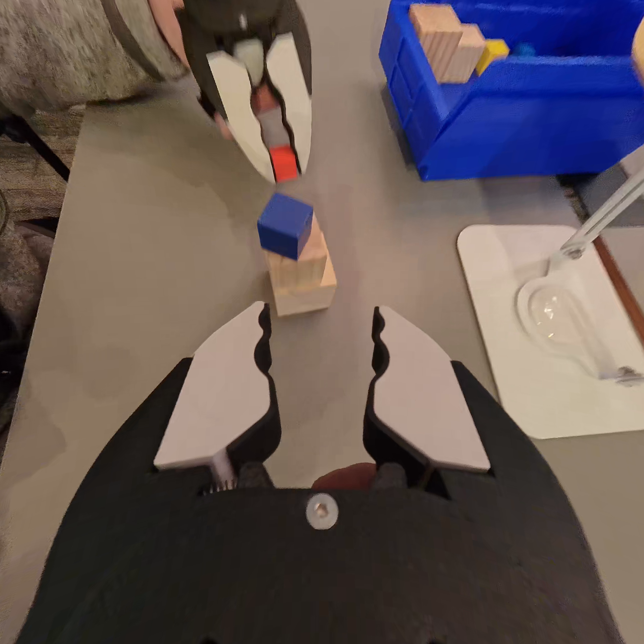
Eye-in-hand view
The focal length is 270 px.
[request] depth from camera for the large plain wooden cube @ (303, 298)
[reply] 9.0 inches
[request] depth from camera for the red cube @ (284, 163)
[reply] 9.5 inches
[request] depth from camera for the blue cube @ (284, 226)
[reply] 6.0 inches
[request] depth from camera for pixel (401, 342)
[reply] 4.0 inches
